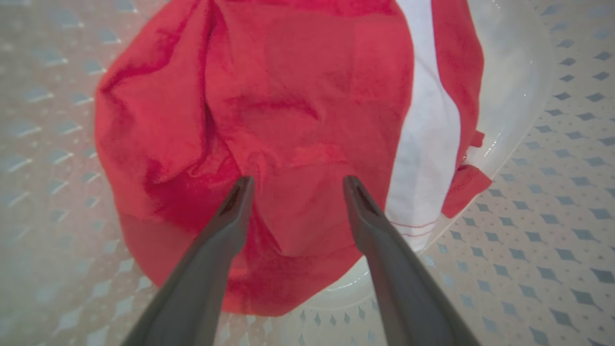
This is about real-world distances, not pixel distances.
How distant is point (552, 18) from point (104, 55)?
9.19 inches

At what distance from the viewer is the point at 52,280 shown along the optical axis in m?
0.087

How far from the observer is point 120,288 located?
0.106m

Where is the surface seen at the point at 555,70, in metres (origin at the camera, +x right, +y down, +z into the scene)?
(0.152, -0.058, 0.135)

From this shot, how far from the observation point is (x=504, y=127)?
154mm

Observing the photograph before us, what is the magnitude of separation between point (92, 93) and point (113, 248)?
7.4 centimetres

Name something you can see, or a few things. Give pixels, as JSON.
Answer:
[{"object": "red cloth", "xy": [288, 95]}]

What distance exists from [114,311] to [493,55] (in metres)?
0.257

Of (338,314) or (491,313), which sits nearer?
(491,313)

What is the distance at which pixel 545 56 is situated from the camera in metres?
0.139

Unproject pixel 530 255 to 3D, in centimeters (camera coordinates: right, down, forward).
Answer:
(11.1, 4.5, 11.1)

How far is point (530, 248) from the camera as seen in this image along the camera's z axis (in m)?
0.113

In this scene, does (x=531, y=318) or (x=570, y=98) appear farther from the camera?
(x=570, y=98)

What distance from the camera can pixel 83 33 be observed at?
0.262 feet

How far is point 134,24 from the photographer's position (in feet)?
0.314

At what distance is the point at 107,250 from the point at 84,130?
0.191 ft

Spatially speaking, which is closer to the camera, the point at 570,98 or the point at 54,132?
the point at 54,132

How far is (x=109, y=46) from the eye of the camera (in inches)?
3.61
